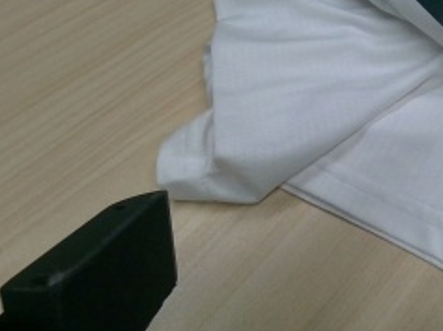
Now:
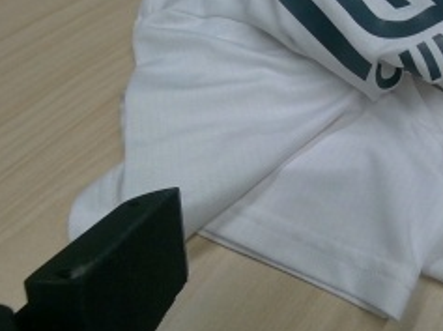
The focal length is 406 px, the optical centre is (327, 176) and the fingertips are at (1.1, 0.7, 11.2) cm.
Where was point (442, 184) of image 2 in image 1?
out of view
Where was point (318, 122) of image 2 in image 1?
[406, 83]
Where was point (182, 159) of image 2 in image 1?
[269, 111]
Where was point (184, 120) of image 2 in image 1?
[269, 73]
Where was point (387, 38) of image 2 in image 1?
out of view
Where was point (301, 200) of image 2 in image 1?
[388, 160]
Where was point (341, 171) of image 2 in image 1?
[431, 133]
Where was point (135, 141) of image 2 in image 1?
[222, 89]
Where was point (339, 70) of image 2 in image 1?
[432, 28]
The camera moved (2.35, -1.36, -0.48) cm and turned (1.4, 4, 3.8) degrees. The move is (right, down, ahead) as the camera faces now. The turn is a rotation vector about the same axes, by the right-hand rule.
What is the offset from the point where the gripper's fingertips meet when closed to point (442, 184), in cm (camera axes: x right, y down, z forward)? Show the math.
In image 1: out of view, so can't triangulate
Estimated depth ~ 16.5 cm
Right of the camera = (x - centre x) * depth / focal length = (442 - 327) * 16.5 / 406 = 4.7 cm
Down from the camera = (y - centre y) * depth / focal length = (184 - 176) * 16.5 / 406 = 0.3 cm
From the fingertips = (right, down, depth) - fingertips = (4.7, 0.3, 16.5) - (1.1, 0.7, 11.2) = (3.6, -0.4, 5.3) cm
Between the fingers? no
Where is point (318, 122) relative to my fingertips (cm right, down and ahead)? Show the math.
In image 1: (406, 83)
Lens distortion: small
Without the rotation = (406, 83) rotated by (-1.4, -4, -3.8) degrees = (371, 90)
Parallax in x = 371 - 318 = 53 px
Pixels from centre = 371 - 327 = 44 px
Depth = (focal length * move right - pixels from centre * move ahead) / parallax = (406 * 2.35 - 44 * (-0.48)) / 53 = (954.1 - (-21.12)) / 53 = 975.22 / 53 = 18.4 cm
Right of the camera = (x - centre x) * depth / focal length = (318 - 327) * 18.4 / 406 = -0.4 cm
Down from the camera = (y - centre y) * depth / focal length = (122 - 176) * 18.4 / 406 = -2.4 cm
From the fingertips = (right, down, depth) - fingertips = (-0.4, -2.4, 18.4) - (1.1, 0.7, 11.2) = (-1.5, -3.1, 7.2) cm
Between the fingers? no
